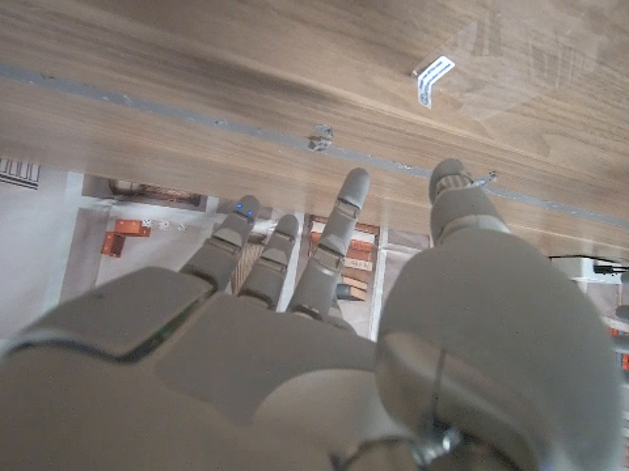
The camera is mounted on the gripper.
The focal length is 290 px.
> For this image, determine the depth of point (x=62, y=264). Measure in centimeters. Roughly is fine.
47 centimeters
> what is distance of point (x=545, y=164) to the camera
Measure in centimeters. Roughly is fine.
23 centimeters
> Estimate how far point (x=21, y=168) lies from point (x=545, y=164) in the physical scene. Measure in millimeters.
637 millimeters
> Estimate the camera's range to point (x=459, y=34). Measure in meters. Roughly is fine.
0.13 meters
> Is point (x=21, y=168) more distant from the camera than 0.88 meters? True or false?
false
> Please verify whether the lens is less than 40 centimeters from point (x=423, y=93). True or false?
true
